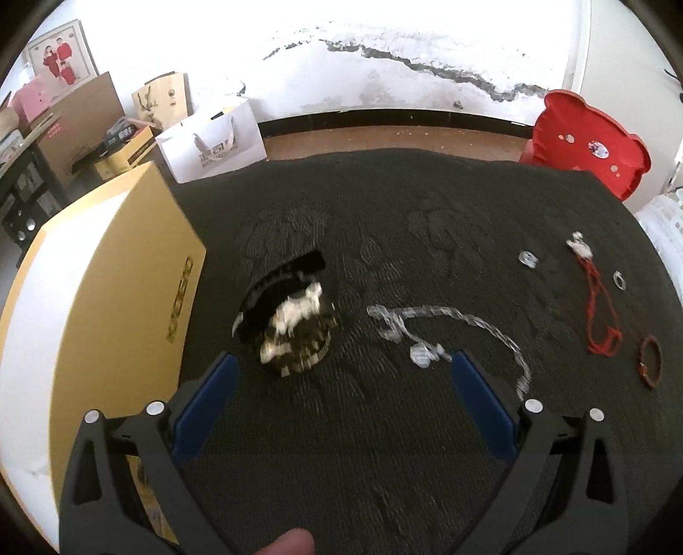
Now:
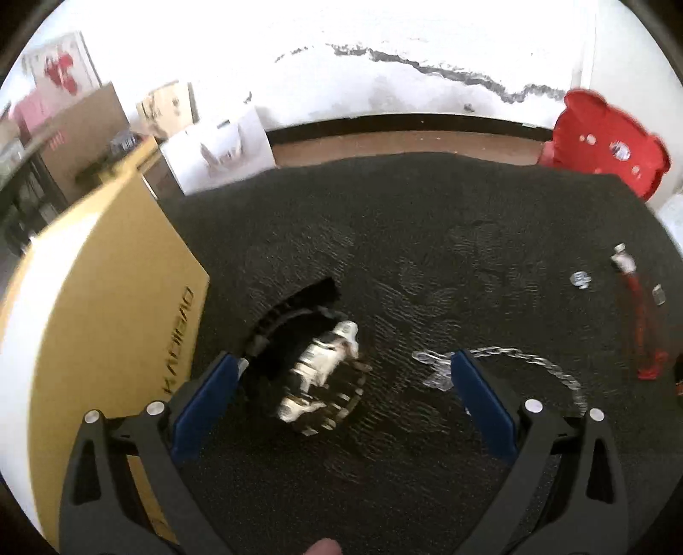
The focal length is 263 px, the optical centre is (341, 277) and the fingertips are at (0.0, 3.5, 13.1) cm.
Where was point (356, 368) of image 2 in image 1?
[325, 323]
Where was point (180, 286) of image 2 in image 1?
[183, 256]
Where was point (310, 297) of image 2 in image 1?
[294, 266]
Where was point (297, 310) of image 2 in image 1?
[281, 275]
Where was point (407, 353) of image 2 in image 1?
[362, 309]
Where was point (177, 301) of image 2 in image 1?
[180, 268]
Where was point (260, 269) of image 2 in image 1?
[249, 243]
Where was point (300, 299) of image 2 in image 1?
[286, 267]
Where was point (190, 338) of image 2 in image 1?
[190, 296]
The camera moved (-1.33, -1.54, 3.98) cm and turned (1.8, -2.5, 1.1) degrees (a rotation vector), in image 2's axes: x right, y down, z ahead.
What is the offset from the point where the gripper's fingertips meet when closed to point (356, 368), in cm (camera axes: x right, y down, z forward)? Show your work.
In image 1: (325, 323)
Lens distortion: too large to triangulate
Depth: about 12.1 cm
Right of the camera: about 0.7 cm
Down from the camera: about 4.4 cm
Offset = (right, down, depth) - fingertips = (0.7, 4.4, 12.1) - (0.0, 3.5, 13.1) = (0.7, 0.9, -1.0) cm
Would closing now pinch that exact spot? yes
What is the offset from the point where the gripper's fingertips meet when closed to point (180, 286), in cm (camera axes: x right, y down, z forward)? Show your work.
In image 1: (183, 256)
Lens distortion: too large to triangulate
Depth: about 15.1 cm
Right of the camera: about -10.8 cm
Down from the camera: about 0.6 cm
Offset = (right, down, depth) - fingertips = (-10.8, 0.6, 15.1) - (0.0, 3.5, 13.1) = (-10.8, -2.9, 2.0) cm
Would closing now pinch that exact spot? no
